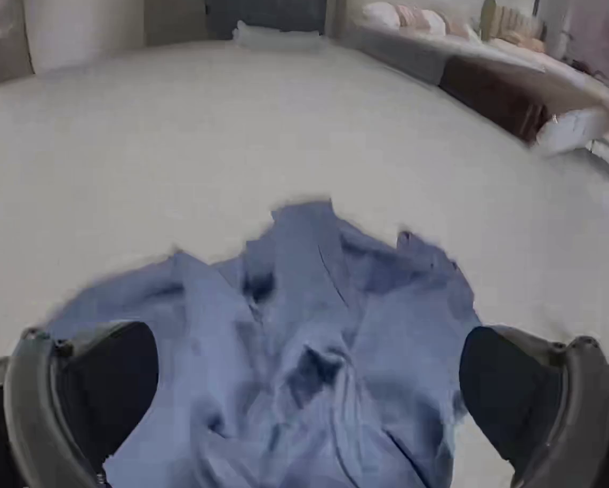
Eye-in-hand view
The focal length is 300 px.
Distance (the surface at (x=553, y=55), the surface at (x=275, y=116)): 678.9 centimetres
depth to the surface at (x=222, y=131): 45.0 centimetres
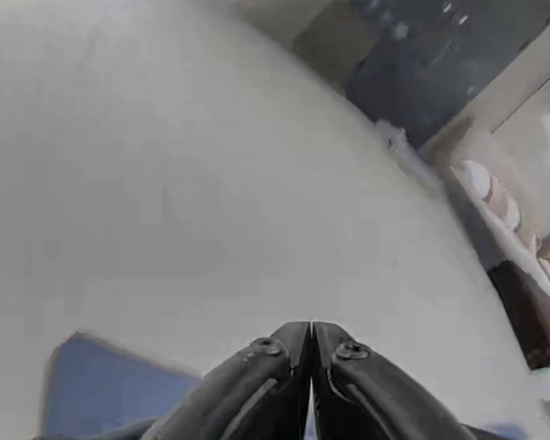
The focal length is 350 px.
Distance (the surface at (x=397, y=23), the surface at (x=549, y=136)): 209.3 centimetres
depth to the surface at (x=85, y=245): 26.4 centimetres
